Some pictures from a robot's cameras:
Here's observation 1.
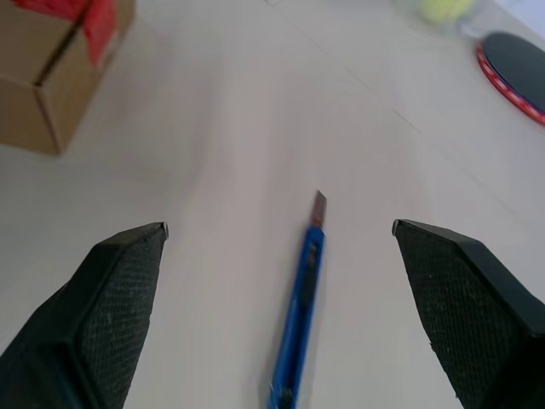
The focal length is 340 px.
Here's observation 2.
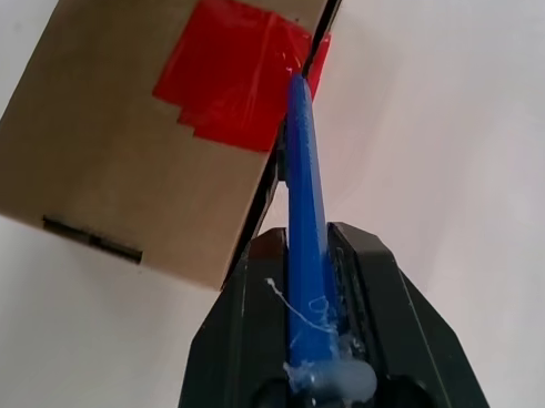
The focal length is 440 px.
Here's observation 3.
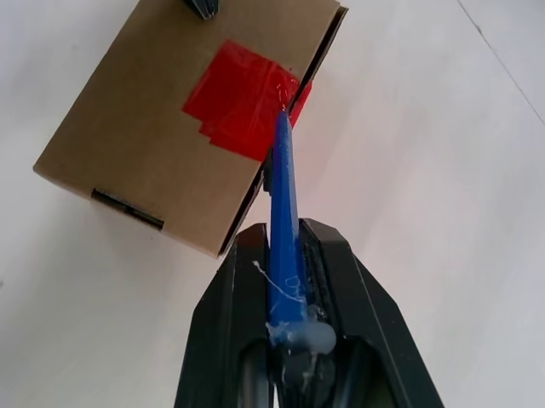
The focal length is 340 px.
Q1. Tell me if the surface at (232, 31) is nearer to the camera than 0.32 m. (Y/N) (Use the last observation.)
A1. Y

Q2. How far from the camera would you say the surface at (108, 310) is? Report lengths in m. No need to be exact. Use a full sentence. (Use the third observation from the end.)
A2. Along the camera's viewing axis, the surface at (108, 310) is 0.07 m out.

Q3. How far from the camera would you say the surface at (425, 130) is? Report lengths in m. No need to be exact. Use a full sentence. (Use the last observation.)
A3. The estimated depth of the surface at (425, 130) from the camera is 0.23 m.

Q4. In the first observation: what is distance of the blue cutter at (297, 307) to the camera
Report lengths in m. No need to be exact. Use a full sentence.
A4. The z-distance from the camera to the blue cutter at (297, 307) is 0.19 m.

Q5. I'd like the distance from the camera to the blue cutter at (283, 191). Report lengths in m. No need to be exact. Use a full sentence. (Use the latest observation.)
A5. Seen from the camera, the blue cutter at (283, 191) lies at a depth of 0.09 m.

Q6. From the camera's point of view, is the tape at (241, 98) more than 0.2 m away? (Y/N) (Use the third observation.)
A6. N

